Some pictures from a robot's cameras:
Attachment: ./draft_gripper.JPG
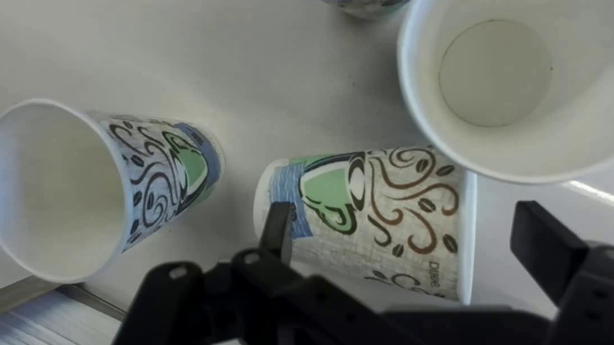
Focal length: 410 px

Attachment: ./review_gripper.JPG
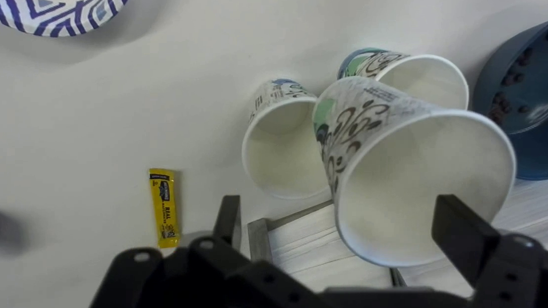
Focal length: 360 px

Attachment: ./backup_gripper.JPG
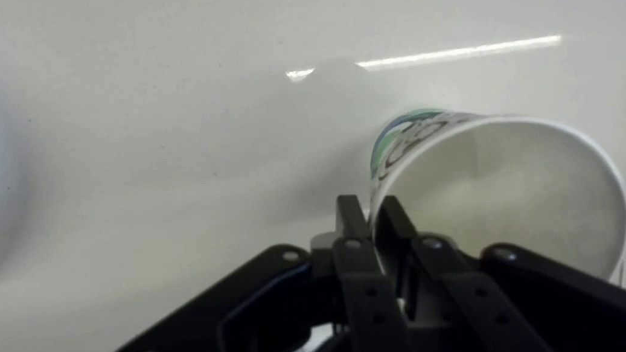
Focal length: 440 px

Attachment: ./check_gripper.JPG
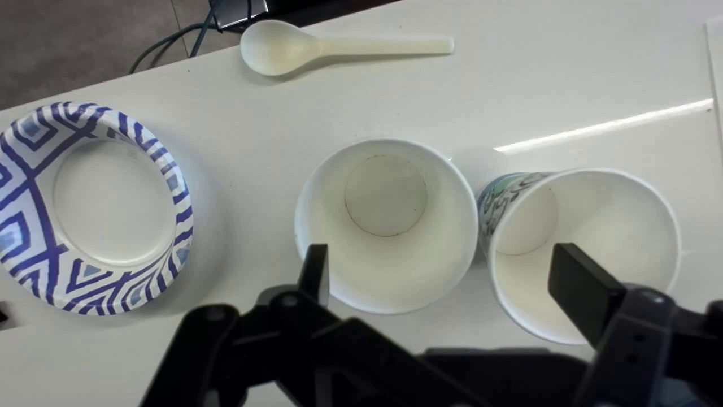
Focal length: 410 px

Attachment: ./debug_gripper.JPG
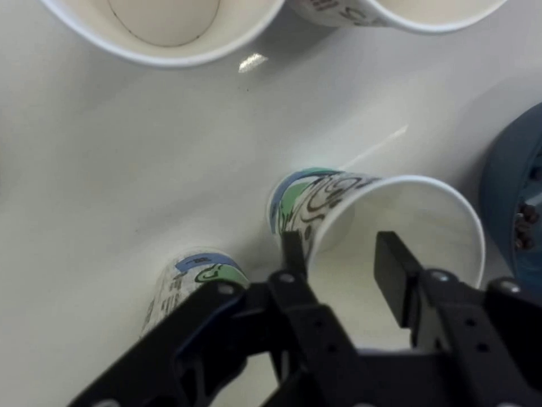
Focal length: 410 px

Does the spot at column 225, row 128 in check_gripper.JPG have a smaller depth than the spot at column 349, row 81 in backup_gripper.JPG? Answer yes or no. No
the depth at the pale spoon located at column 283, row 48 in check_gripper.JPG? 0.286 metres
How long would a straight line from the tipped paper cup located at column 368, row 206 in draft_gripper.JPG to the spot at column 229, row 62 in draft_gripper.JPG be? 0.151 metres
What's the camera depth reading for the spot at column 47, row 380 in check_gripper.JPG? 0.357 metres
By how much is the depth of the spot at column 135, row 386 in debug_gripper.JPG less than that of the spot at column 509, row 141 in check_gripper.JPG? 0.213 metres
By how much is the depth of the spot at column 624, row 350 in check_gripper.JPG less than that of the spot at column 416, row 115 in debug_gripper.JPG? 0.198 metres
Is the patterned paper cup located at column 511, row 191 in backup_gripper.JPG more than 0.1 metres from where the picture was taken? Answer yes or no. Yes
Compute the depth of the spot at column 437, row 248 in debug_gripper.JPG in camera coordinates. 0.190 metres
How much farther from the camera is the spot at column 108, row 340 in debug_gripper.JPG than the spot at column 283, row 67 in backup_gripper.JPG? 0.046 metres
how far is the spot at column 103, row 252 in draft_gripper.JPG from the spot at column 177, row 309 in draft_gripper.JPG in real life 0.156 metres
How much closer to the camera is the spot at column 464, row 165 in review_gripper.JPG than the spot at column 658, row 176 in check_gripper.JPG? 0.107 metres
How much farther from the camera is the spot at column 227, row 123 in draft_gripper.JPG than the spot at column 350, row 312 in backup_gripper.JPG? 0.206 metres
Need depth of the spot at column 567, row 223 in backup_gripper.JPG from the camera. 0.185 metres
